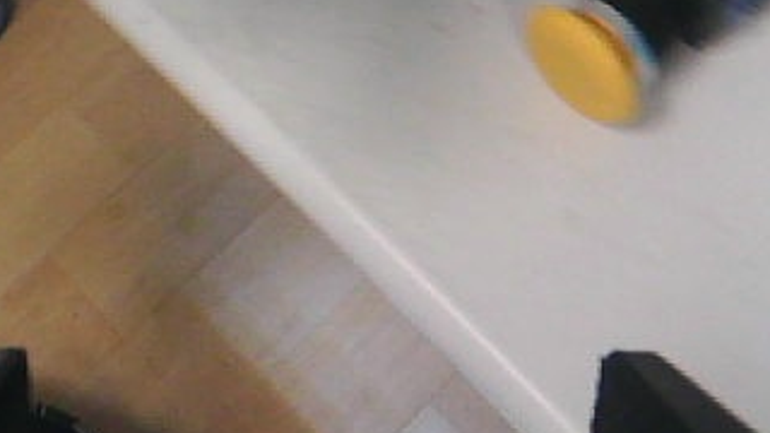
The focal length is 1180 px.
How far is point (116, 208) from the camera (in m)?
1.16
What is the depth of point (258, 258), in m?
1.12
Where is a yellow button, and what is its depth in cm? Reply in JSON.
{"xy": [590, 68], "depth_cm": 32.6}
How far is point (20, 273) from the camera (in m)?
1.15
